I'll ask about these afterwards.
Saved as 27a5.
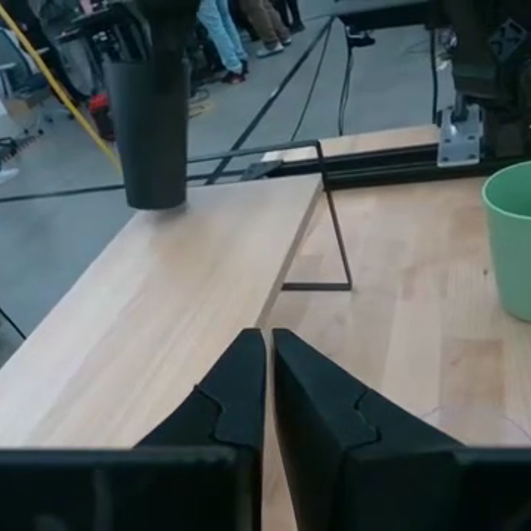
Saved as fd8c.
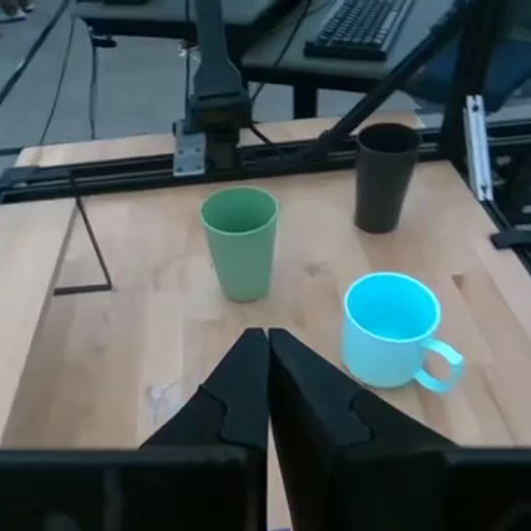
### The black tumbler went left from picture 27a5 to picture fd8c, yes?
No

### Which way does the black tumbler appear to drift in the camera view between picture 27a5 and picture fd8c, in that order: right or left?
Right

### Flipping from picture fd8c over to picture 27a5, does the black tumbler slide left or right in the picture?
Left

